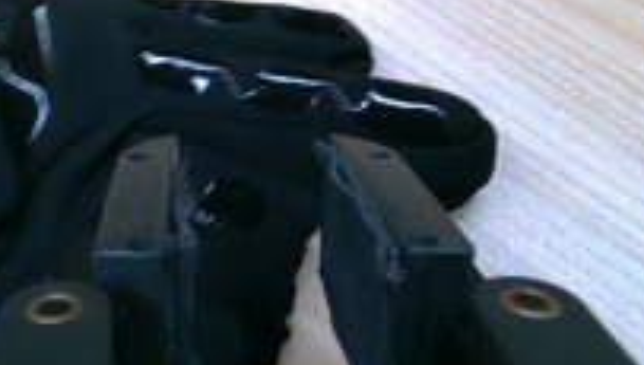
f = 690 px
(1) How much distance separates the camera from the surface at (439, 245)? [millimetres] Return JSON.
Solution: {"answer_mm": 76}
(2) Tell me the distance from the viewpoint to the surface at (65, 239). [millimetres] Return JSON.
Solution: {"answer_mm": 132}
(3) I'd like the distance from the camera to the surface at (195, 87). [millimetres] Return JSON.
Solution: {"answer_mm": 142}
